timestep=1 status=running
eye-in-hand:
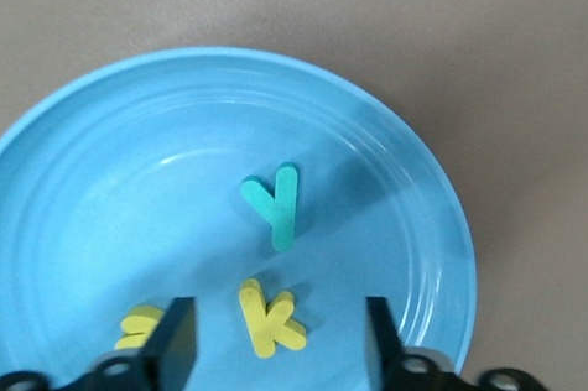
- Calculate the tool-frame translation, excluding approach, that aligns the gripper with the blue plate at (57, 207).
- 8.7 cm left, 3.4 cm up
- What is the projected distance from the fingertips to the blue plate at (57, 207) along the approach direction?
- Roughly 2.3 cm
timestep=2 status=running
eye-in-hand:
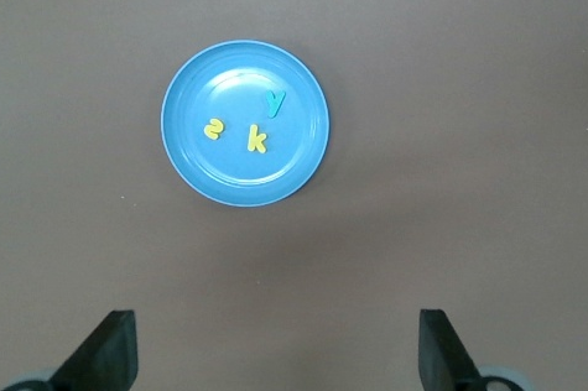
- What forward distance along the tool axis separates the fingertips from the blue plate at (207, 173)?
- Roughly 42.1 cm
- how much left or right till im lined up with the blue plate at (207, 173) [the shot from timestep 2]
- 11.5 cm left
